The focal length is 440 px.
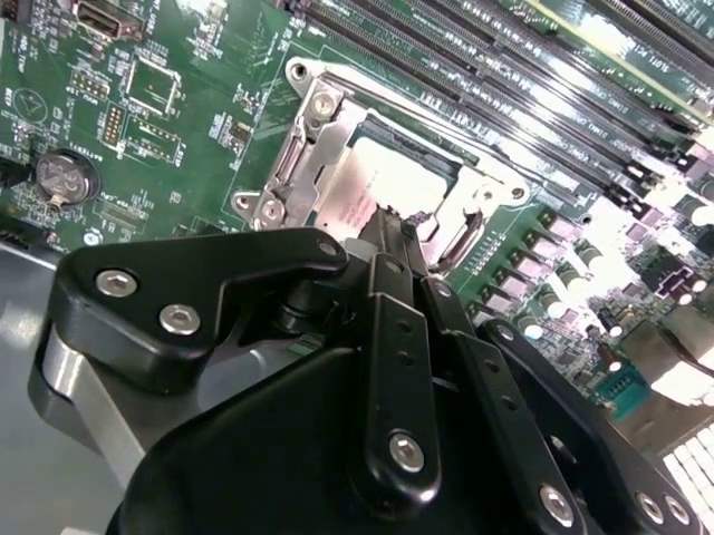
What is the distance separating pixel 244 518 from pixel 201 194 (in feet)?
0.48

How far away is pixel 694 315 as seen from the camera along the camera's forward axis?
0.19 m

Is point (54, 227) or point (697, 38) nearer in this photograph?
point (697, 38)

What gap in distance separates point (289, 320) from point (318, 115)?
0.267ft

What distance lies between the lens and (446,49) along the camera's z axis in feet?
0.48

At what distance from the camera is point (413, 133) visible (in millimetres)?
160

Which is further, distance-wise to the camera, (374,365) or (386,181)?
(386,181)

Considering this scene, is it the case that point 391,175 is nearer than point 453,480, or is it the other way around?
point 453,480

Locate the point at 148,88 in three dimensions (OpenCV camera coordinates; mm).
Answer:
(-75, -64, 159)

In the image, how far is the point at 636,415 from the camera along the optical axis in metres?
0.21

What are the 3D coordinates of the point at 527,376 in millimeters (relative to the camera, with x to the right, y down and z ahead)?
(41, 27, 105)

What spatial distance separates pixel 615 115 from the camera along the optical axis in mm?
155

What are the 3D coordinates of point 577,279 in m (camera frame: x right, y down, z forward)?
(0.092, 0.006, 0.183)

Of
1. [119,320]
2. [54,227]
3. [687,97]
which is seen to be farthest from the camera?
[54,227]

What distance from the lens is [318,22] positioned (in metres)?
0.14

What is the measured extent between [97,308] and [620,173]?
175mm

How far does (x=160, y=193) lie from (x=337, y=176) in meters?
0.07

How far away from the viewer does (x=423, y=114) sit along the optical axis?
158mm

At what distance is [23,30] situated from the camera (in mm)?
151

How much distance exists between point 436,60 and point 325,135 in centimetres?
4.5

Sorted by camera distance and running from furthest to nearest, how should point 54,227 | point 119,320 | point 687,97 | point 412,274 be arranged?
point 54,227 → point 687,97 → point 412,274 → point 119,320

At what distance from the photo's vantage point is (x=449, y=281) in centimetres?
19.4
